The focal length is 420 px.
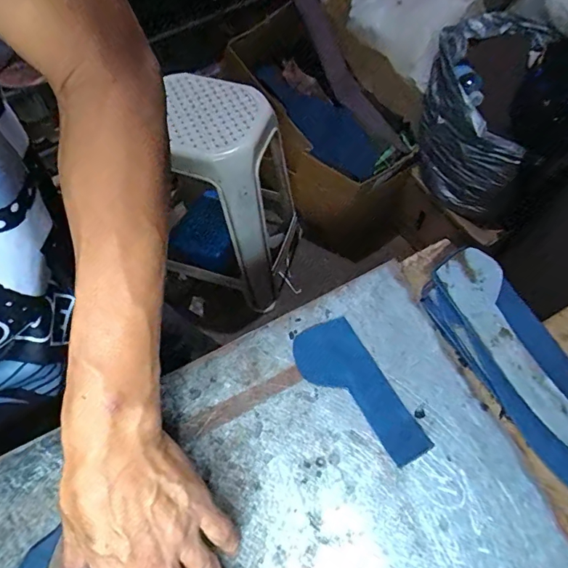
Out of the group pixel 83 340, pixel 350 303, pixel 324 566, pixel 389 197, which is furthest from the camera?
pixel 389 197

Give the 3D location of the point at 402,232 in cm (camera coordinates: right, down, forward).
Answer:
(41.7, -18.2, 145.2)

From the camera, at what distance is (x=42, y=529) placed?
0.33 metres

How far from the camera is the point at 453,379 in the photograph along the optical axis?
0.38 m

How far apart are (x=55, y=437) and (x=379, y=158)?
4.246 ft

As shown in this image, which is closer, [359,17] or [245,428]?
[245,428]

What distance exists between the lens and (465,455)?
353 mm

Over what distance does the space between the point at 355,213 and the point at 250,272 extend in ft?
1.79

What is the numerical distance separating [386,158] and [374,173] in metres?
0.06

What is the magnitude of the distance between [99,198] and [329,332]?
0.23 m

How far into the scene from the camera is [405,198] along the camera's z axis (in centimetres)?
136.0

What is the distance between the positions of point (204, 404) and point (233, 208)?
69.8cm

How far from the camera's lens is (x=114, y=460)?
253mm

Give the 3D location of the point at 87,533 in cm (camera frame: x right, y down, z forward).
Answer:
(-11.6, 14.7, 25.5)

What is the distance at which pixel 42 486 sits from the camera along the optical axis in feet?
1.10

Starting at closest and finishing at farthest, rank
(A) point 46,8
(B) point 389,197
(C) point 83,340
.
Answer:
(A) point 46,8, (C) point 83,340, (B) point 389,197

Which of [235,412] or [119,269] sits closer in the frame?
[119,269]

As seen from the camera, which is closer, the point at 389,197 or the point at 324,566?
the point at 324,566

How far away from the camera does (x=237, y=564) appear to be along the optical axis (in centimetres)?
32.3

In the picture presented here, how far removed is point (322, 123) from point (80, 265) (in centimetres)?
137.6

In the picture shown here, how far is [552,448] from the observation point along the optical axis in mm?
345

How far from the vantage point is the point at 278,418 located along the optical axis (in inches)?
14.33

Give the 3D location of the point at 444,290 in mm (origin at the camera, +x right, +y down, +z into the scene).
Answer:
(153, 6, 392)
